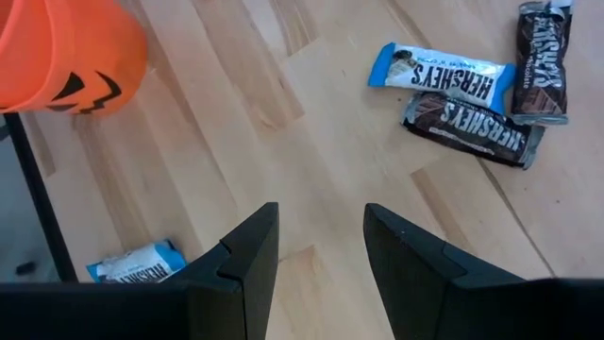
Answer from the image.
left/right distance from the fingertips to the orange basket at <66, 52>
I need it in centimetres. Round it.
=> left by 17 cm
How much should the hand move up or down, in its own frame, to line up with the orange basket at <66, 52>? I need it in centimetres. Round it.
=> up by 6 cm
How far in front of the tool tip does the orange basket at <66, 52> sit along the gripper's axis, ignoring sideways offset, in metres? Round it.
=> 0.13 m
